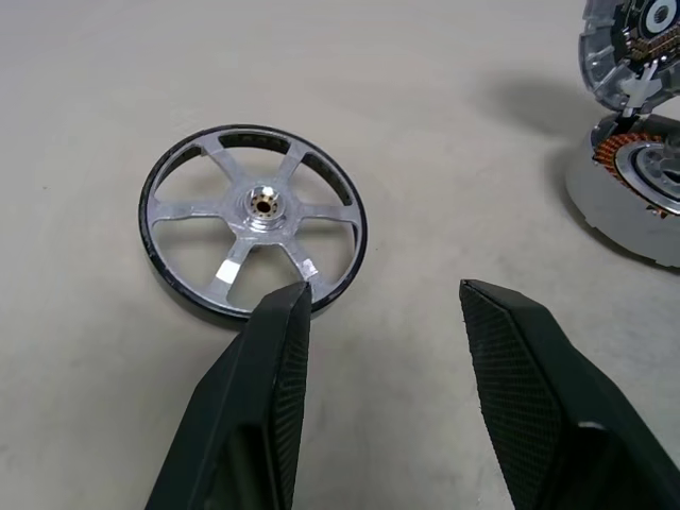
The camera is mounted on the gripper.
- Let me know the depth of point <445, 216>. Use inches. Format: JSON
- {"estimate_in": 7.5}
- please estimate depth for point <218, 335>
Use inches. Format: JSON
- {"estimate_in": 5.6}
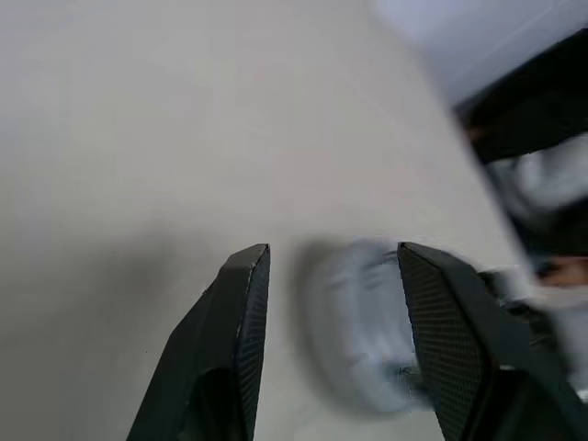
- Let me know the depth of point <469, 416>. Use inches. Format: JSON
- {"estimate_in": 2.5}
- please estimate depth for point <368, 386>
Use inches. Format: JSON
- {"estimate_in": 6.4}
